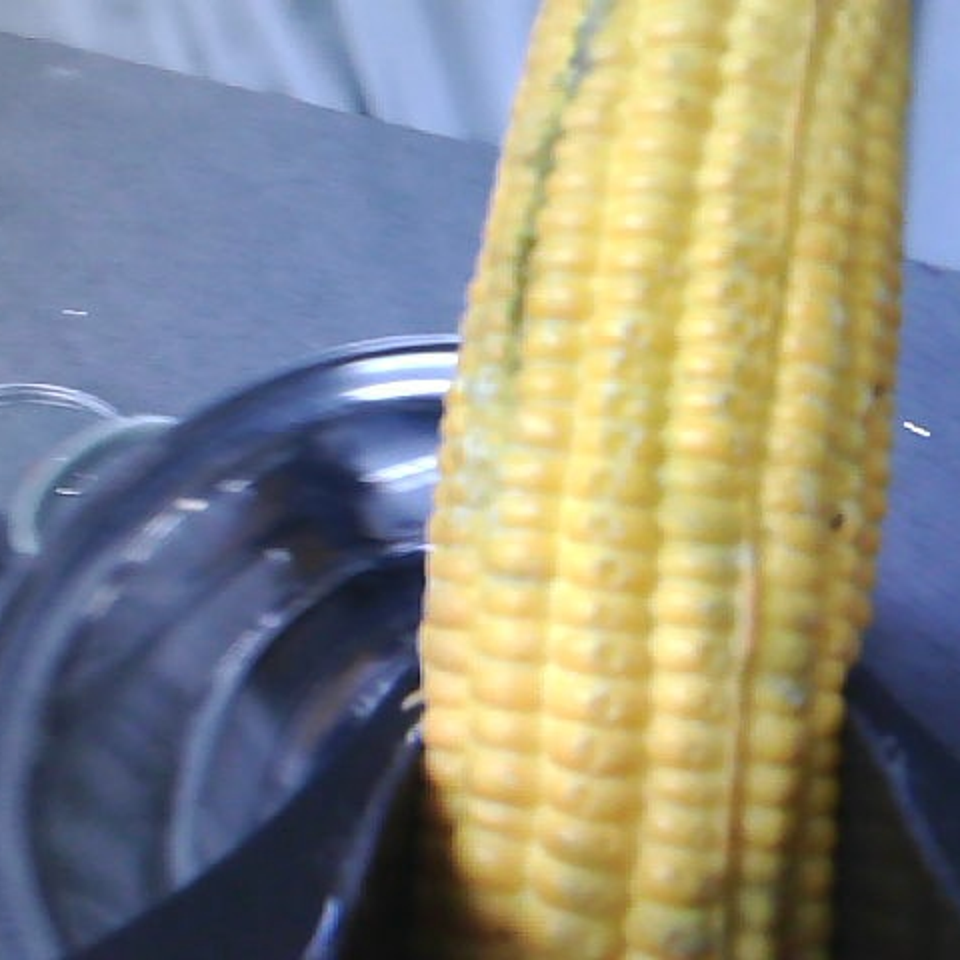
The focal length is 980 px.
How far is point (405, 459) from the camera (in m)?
0.36
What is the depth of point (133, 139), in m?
0.72
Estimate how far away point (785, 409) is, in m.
0.08
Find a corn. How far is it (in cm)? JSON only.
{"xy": [655, 529], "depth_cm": 8.0}
